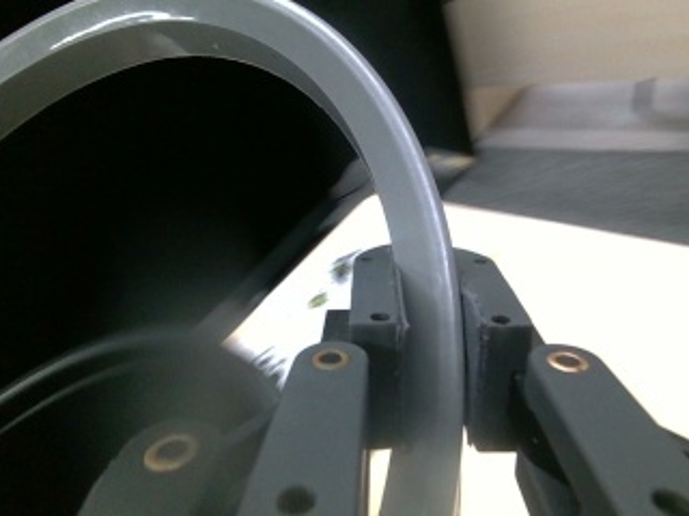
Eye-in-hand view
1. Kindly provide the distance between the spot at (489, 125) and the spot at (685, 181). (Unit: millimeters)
884 millimeters.
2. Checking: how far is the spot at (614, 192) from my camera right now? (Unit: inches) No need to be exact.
56 inches.
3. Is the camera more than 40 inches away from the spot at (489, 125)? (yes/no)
Yes.
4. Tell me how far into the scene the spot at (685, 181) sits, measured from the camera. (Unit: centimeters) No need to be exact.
132 centimeters.
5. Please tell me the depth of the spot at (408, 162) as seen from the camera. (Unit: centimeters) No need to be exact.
9 centimeters.
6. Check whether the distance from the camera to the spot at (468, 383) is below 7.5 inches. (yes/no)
Yes.
